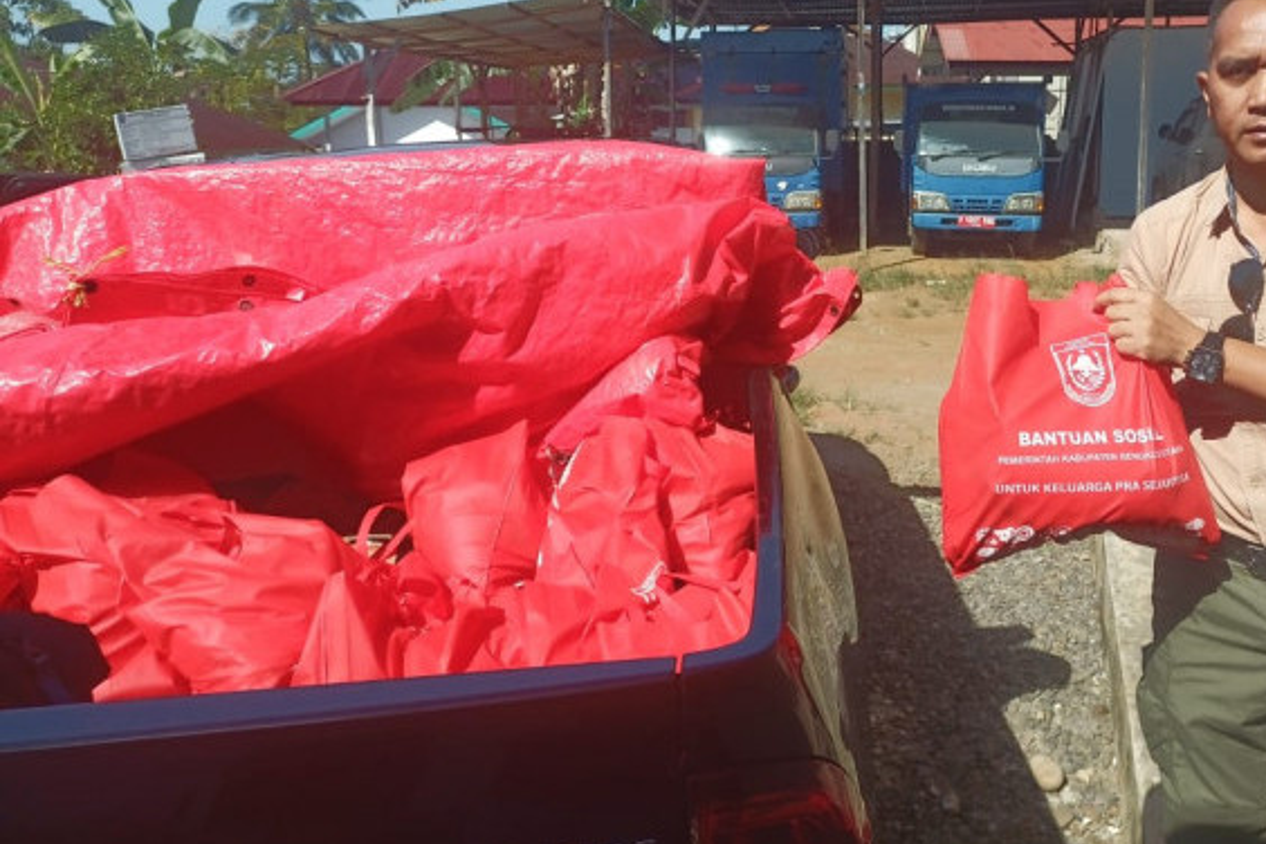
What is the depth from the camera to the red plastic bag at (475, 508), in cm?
188.0
